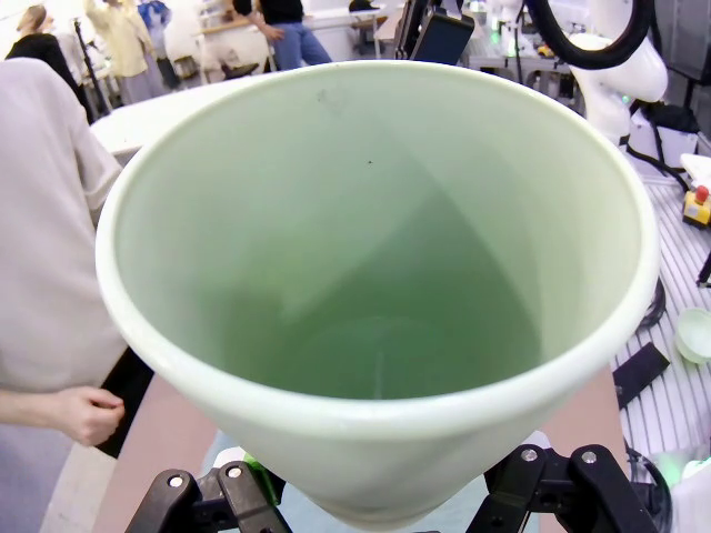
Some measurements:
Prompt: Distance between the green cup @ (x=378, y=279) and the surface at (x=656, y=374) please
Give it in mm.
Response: 641 millimeters

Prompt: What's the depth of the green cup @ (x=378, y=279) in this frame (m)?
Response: 0.14 meters

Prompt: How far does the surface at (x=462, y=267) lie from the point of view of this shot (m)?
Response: 0.13 meters

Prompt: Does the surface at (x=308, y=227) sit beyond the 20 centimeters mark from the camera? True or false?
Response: False

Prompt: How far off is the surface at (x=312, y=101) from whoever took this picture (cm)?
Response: 11 centimeters

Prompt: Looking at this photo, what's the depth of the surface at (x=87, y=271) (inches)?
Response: 20 inches

